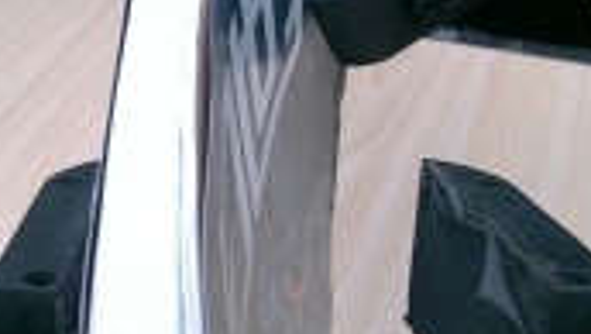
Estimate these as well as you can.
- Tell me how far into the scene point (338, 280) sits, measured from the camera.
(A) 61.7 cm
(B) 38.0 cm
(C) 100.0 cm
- B
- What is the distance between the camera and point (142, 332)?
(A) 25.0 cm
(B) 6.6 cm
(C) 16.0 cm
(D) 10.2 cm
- B
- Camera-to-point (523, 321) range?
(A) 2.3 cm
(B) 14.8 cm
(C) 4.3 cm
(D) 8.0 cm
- D
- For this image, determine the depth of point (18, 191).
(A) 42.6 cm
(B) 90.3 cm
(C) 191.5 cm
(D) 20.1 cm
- A
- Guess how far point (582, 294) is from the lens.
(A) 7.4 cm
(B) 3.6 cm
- A
